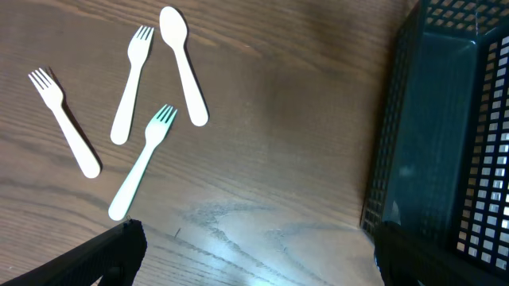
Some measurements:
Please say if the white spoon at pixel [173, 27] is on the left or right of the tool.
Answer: Left.
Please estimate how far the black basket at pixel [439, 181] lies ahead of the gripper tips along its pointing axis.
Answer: Roughly 18.5 centimeters.
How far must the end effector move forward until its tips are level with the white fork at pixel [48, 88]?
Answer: Roughly 26.6 centimeters.
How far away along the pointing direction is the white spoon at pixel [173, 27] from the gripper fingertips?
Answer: Roughly 29.8 centimeters.
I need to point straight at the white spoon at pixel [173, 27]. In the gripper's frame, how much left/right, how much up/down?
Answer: 10.8 centimeters left, then 6.1 centimeters up.
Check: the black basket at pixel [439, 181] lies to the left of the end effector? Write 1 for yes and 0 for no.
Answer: 0
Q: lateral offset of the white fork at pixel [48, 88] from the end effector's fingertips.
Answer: 27.5 centimeters left.
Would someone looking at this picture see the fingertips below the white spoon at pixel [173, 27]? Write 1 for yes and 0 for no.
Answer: 1.
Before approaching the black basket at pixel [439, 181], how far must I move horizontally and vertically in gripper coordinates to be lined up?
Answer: 22.0 centimeters right, then 10.4 centimeters down.
